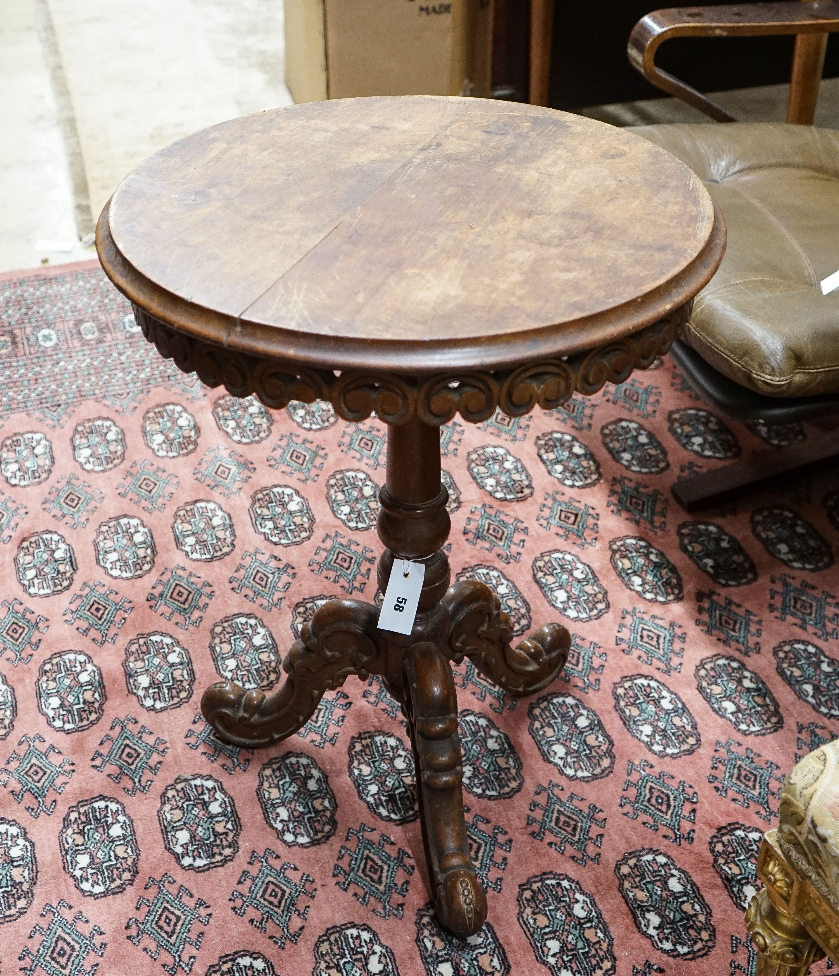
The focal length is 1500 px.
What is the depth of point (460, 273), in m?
1.31
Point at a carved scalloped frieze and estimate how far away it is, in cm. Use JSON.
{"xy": [419, 390], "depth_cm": 125.0}
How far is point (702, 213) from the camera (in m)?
1.41
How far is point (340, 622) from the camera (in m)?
1.62
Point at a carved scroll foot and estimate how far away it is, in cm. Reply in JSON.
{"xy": [442, 789], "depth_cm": 157.9}
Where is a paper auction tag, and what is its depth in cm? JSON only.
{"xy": [402, 596], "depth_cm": 155.3}
